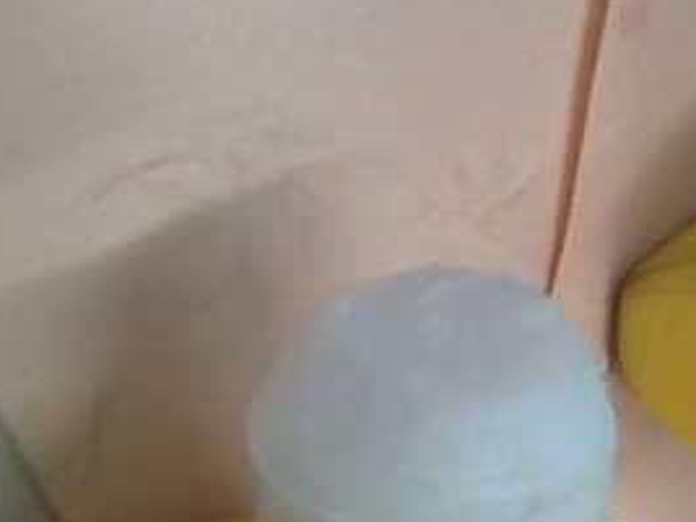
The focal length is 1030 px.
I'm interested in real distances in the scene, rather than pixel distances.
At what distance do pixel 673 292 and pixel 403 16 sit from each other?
0.05 m

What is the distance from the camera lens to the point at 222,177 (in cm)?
9.0

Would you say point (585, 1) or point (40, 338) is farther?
point (585, 1)

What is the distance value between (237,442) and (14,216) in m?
0.03

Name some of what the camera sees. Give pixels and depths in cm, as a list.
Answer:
- glue stick (429, 455): 5.6 cm
- envelope (258, 66): 9.0 cm

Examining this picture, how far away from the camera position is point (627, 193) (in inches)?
4.89

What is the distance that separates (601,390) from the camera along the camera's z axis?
63 millimetres

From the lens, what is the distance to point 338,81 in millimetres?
95

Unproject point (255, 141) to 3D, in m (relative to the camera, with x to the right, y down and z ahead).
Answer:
(-0.008, -0.011, 0.091)

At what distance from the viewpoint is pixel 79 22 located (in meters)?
0.08

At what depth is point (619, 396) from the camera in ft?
0.42

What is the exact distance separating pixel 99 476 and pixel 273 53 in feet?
0.13

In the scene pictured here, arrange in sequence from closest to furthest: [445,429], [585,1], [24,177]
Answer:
[445,429] → [24,177] → [585,1]

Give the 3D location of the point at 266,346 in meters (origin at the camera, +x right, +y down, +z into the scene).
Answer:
(-0.007, 0.008, 0.095)

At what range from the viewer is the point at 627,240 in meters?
0.13

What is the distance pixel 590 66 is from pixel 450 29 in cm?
2.3

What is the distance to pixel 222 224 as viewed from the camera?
90mm

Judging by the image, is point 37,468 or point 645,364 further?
point 645,364
